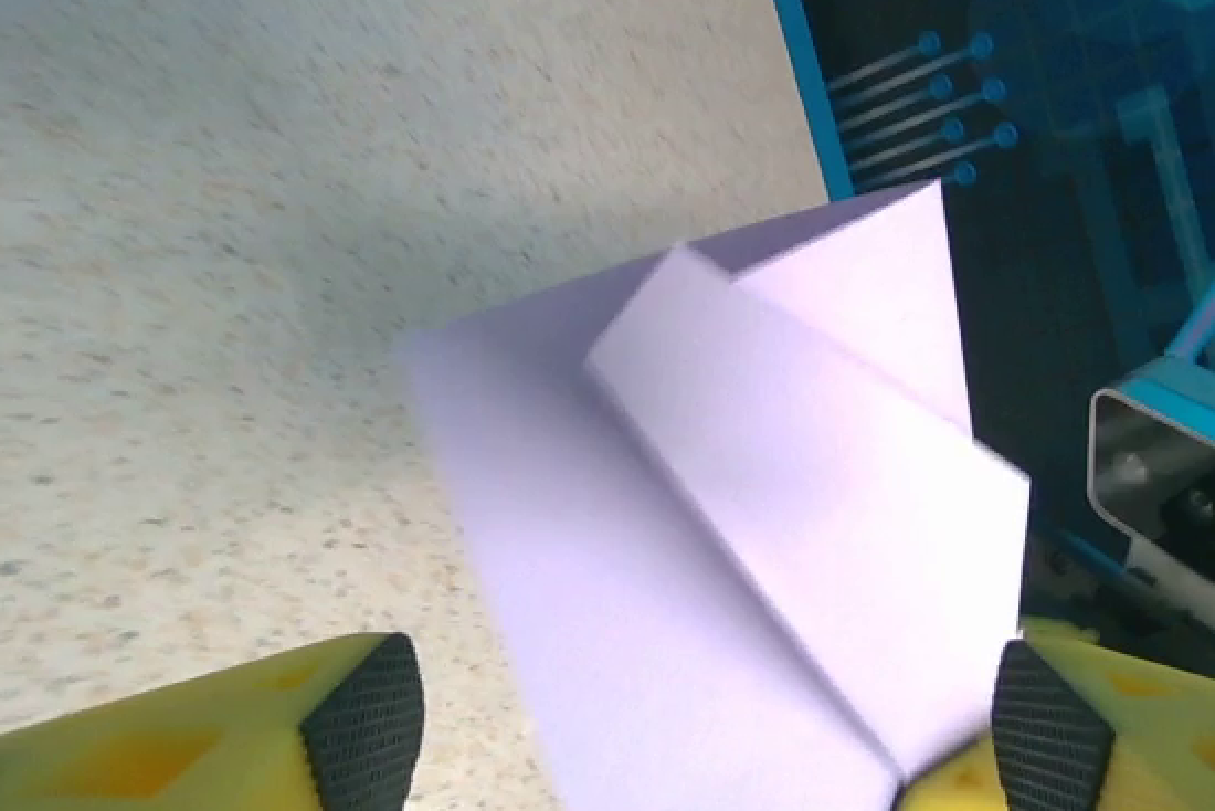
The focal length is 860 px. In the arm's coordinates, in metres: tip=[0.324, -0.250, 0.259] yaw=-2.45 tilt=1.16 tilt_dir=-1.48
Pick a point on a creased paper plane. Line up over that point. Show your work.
Creased paper plane: at (738, 542)
Going straight down, the gripper lands at: (7, 689)
Gap right in the image ≈ 0.037 m
Gap up in the image ≈ 0.023 m
Image right, in the arm's axes = (cos(yaw), sin(yaw)) = (cos(-2.45), sin(-2.45)) = (-0.770, -0.638)
Image up, in the arm's axes = (-sin(yaw), cos(yaw)) = (0.638, -0.770)
Move = gap right × image right + gap up × image up = 0.037 × (-0.770, -0.638) + 0.023 × (0.638, -0.770) = (-0.014, -0.041) m
New position = tip + move = (0.324, -0.250) + (-0.014, -0.041) = (0.310, -0.291) m
Length of the move = √((-0.014)² + (-0.041)²) = 0.043 m
Lined up already (within 0.02 m)? 0.043 ≥ 0.02, so no
